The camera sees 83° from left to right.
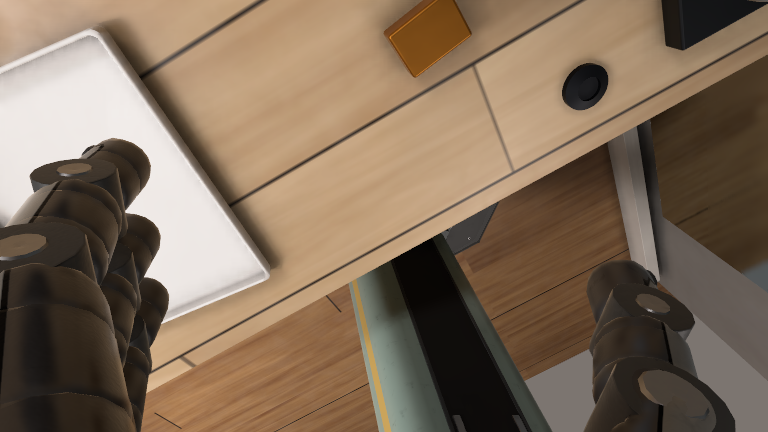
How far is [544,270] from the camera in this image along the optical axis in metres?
1.53

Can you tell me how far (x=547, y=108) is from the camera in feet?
1.08

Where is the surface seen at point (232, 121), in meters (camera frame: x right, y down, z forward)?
(-0.100, -0.062, 0.286)

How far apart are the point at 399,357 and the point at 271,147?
1.367ft

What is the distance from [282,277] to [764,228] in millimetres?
909

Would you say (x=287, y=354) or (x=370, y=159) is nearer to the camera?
(x=370, y=159)

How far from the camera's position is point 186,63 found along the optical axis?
0.26 m

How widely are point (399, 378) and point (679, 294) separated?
1395 millimetres

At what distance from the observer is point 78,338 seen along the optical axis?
0.179 ft

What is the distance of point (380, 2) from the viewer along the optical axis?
266 millimetres

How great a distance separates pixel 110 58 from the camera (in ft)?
0.82

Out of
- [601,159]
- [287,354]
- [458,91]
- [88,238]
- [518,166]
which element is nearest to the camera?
[88,238]

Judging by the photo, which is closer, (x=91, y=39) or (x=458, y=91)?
(x=91, y=39)

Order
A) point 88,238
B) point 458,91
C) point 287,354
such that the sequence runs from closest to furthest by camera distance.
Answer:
point 88,238, point 458,91, point 287,354

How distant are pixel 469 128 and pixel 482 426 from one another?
41.0cm

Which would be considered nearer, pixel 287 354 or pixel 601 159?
pixel 601 159

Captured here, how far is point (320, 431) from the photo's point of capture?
1767mm

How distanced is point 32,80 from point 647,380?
32.0 centimetres

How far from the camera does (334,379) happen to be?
5.282ft

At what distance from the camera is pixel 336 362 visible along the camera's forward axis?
1.56 metres

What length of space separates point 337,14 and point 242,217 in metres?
0.16

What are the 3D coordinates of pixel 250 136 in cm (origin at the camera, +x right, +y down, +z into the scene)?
(-9.1, -5.4, 29.4)

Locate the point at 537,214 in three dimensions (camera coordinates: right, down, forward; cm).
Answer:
(49.0, -0.5, 138.1)
